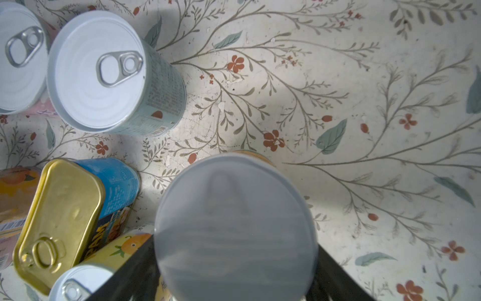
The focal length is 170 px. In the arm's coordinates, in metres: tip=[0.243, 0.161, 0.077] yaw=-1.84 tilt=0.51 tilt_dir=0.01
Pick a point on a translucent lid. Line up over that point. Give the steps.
Translucent lid: at (236, 242)
Spot straight below the gripper: (229, 243)
Error right in the picture ~ 0.006 m
Error up in the picture ~ 0.012 m
Picture right, in the arm's axes = (cos(yaw), sin(yaw)) = (cos(-1.84), sin(-1.84)) = (-0.266, -0.964)
Picture up, in the arm's axes = (-sin(yaw), cos(yaw)) = (0.964, -0.266)
Move = error right * picture right + error up * picture up = 0.006 * (-0.266, -0.964) + 0.012 * (0.964, -0.266) = (0.010, -0.009) m
Goal = tip + move = (0.243, 0.161) + (0.010, -0.009) = (0.253, 0.152) m
Length of the move = sqrt(0.010**2 + (-0.009)**2) = 0.013 m
Lined up before moving (within 0.02 m)? 0.013 < 0.02, so yes
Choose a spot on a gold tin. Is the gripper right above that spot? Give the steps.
Gold tin: at (59, 226)
Spot straight below the gripper: (229, 243)
Error right in the picture ~ -0.142 m
Error up in the picture ~ -0.008 m (measured parallel to the ground, though from here the point appears above the landing spot)
Picture right, in the arm's axes = (cos(yaw), sin(yaw)) = (cos(-1.84), sin(-1.84)) = (-0.266, -0.964)
Picture up, in the arm's axes = (-sin(yaw), cos(yaw)) = (0.964, -0.266)
Move = error right * picture right + error up * picture up = -0.142 * (-0.266, -0.964) + (-0.008) * (0.964, -0.266) = (0.030, 0.139) m
Goal = tip + move = (0.243, 0.161) + (0.030, 0.139) = (0.273, 0.300) m
Length of the move = sqrt(0.030**2 + 0.139**2) = 0.142 m
Lined up (within 0.02 m)? 0.142 >= 0.02, so no
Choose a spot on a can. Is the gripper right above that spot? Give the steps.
Can: at (117, 90)
Spot straight below the gripper: (229, 243)
Error right in the picture ~ -0.075 m
Error up in the picture ~ 0.085 m
Picture right, in the arm's axes = (cos(yaw), sin(yaw)) = (cos(-1.84), sin(-1.84)) = (-0.266, -0.964)
Picture up, in the arm's axes = (-sin(yaw), cos(yaw)) = (0.964, -0.266)
Move = error right * picture right + error up * picture up = -0.075 * (-0.266, -0.964) + 0.085 * (0.964, -0.266) = (0.102, 0.050) m
Goal = tip + move = (0.243, 0.161) + (0.102, 0.050) = (0.345, 0.211) m
Length of the move = sqrt(0.102**2 + 0.050**2) = 0.114 m
Lined up (within 0.02 m)? 0.114 >= 0.02, so no
